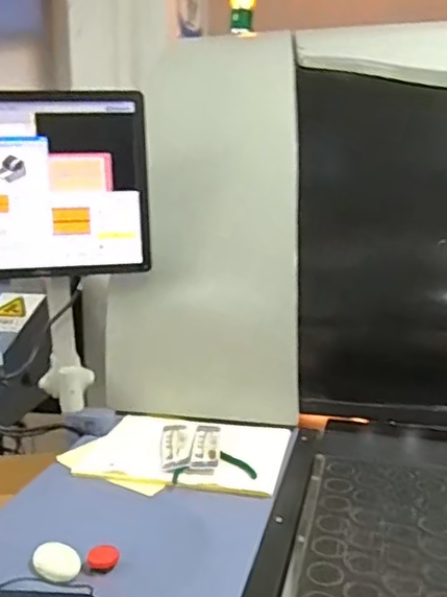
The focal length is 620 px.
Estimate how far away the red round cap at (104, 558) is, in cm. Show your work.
Endpoints: (85, 558), (119, 558)
True span ≈ 4.4 cm
Apparent span = 119 - 85 = 34 px
Depth = focal length * true span / apparent span = 620 * 4.4 / 34 = 80.2 cm
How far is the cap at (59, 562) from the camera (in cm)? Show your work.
Endpoints: (31, 562), (81, 562)
True span ≈ 6.4 cm
Apparent span = 81 - 31 = 50 px
Depth = focal length * true span / apparent span = 620 * 6.4 / 50 = 79.4 cm
